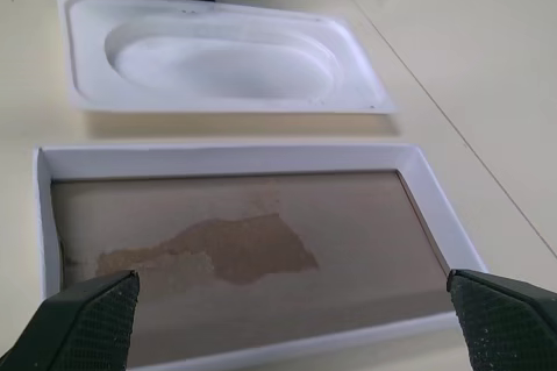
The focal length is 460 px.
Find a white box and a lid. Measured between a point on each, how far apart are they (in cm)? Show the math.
White box: pixel (129, 161), depth ≈ 19.9 cm
Lid: pixel (142, 51), depth ≈ 25.5 cm
Difference in the image plane ≈ 7.3 cm
Depth difference = 25.5 − 19.9 = 5.6 cm
Distance = √(difference in the image plane² + depth difference²) = √(7.3² + 5.6²) = 9.2 cm
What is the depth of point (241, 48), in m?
0.284
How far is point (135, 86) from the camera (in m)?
0.235
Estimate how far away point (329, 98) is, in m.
0.275
